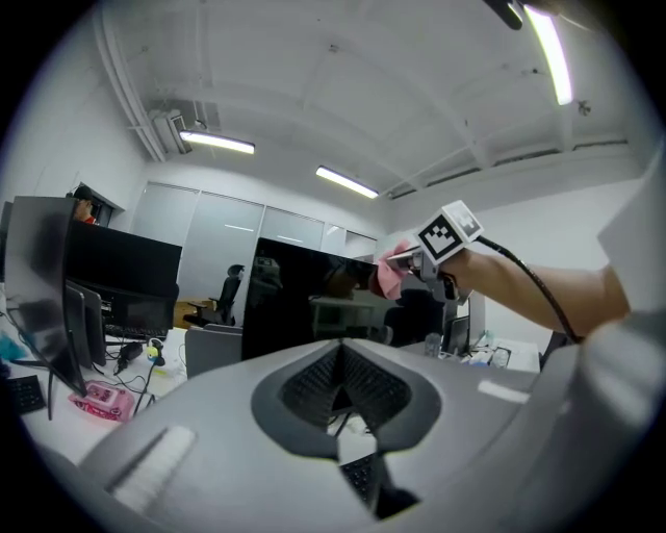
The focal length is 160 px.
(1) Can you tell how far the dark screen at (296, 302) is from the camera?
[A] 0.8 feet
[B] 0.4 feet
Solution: A
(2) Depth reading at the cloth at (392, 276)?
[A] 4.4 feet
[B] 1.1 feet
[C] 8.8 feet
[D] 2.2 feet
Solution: B
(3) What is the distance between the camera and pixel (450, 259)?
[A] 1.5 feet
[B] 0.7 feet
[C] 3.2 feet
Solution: B
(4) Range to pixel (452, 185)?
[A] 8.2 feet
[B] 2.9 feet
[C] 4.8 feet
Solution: A
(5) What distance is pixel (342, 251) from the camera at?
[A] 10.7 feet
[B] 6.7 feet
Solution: A
